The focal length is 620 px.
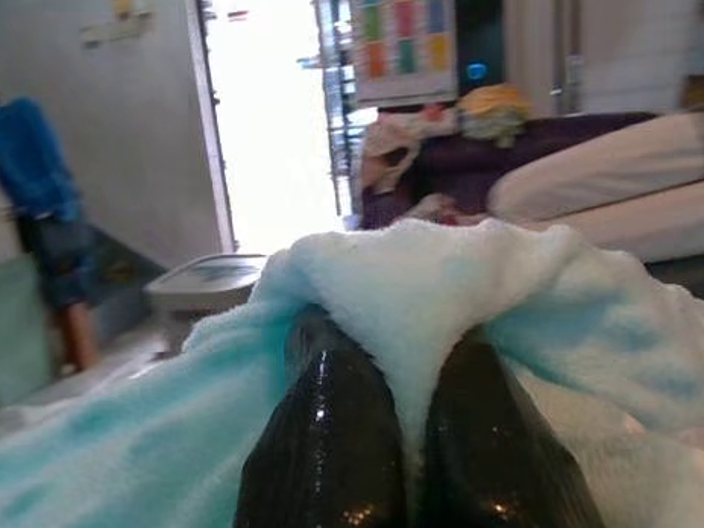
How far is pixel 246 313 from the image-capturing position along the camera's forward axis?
0.11m

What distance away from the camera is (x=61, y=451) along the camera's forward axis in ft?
0.35

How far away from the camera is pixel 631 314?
0.11m

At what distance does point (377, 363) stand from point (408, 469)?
0.01 metres

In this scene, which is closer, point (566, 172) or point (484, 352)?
point (484, 352)

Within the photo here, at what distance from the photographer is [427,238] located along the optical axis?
9.1cm

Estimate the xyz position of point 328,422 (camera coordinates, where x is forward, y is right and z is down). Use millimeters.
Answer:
(62, -2, 16)

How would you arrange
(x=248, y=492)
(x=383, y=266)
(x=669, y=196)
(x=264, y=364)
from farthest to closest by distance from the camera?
1. (x=669, y=196)
2. (x=264, y=364)
3. (x=383, y=266)
4. (x=248, y=492)

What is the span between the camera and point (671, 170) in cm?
77.8

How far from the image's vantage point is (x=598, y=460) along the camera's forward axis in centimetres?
8.7

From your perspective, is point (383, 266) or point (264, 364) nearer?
point (383, 266)

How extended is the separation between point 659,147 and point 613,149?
53 mm

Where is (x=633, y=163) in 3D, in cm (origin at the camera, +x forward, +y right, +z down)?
(79.4, 35.8, -12.8)

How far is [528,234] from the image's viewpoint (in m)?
0.11

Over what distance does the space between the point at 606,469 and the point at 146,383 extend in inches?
3.05

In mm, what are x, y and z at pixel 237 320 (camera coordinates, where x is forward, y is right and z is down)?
(112, -21, 10)

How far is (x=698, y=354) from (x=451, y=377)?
7.5 cm

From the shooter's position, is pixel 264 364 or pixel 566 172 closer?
pixel 264 364

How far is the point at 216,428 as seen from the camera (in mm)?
100

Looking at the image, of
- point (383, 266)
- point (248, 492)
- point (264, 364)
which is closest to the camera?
point (248, 492)

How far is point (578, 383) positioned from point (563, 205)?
78.5cm

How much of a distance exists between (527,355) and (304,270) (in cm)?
4.1

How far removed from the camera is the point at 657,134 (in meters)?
0.78
